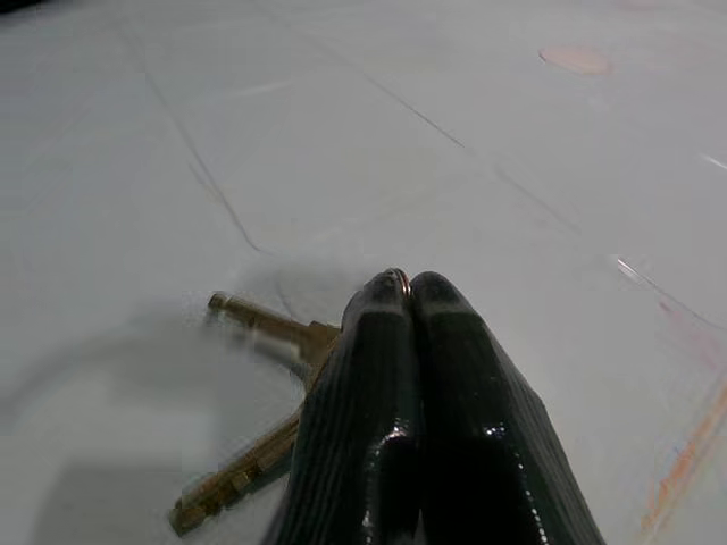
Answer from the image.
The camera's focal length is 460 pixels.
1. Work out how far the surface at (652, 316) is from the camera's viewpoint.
Approximately 14.4 cm
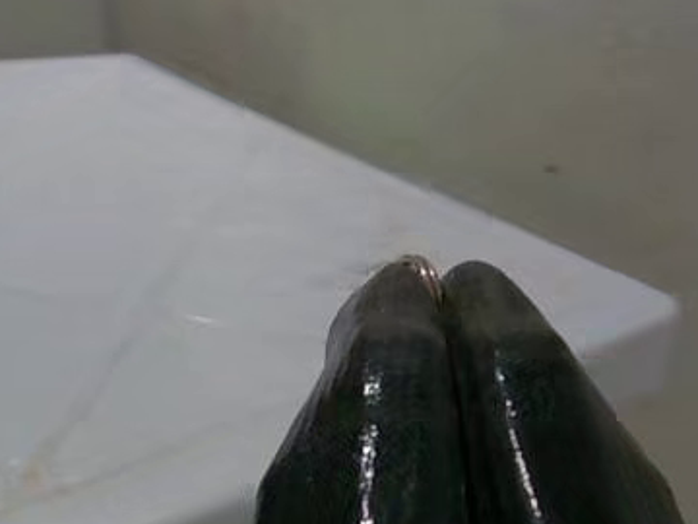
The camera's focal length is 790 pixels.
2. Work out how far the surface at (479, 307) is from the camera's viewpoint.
Approximately 8.2 cm
